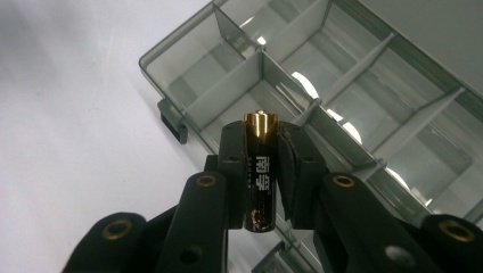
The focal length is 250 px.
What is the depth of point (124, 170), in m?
0.189
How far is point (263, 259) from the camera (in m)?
0.139
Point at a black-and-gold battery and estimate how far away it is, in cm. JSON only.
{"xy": [260, 121], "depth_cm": 9.0}
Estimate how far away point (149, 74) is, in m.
0.168
